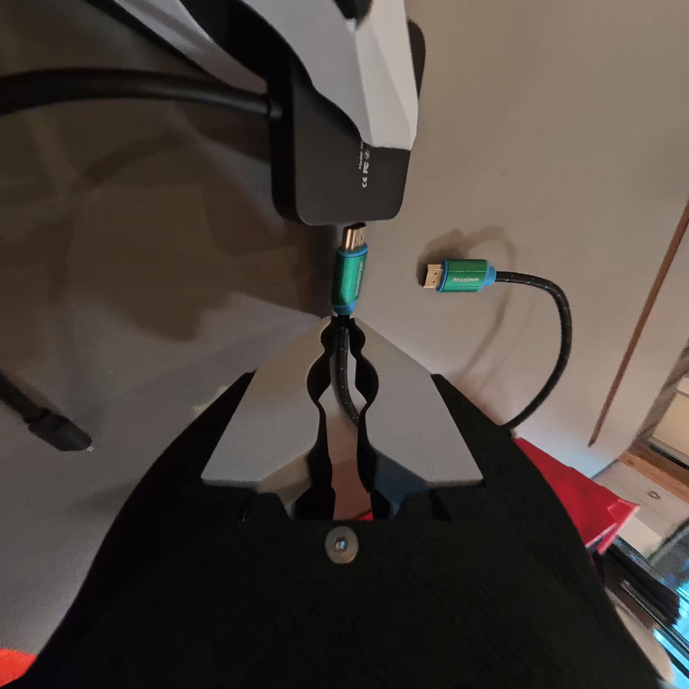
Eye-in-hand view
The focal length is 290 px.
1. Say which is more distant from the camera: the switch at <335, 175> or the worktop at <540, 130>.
The worktop.
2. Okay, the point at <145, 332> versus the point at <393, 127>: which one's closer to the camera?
The point at <393, 127>.
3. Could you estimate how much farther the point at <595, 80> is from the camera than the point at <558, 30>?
0.9 inches.
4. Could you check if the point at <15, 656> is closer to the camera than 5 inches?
Nope.
